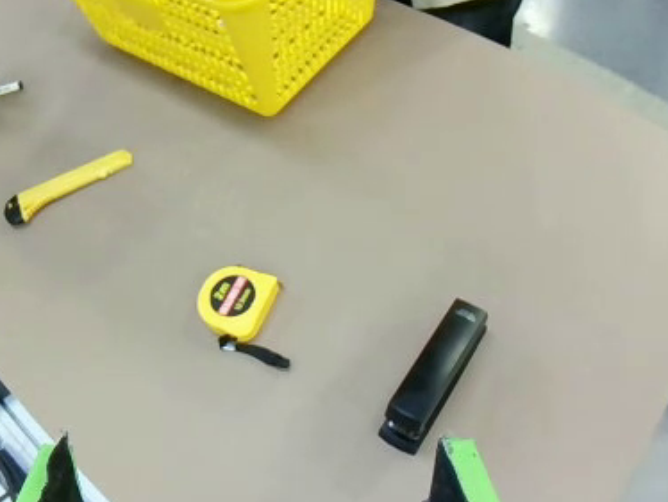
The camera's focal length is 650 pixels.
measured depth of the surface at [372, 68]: 67.2 cm
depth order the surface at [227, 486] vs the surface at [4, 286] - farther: the surface at [4, 286]
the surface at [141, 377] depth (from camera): 51.5 cm
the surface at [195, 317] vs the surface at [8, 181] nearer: the surface at [195, 317]
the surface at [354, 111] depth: 64.3 cm
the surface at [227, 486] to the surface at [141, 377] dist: 12.0 cm
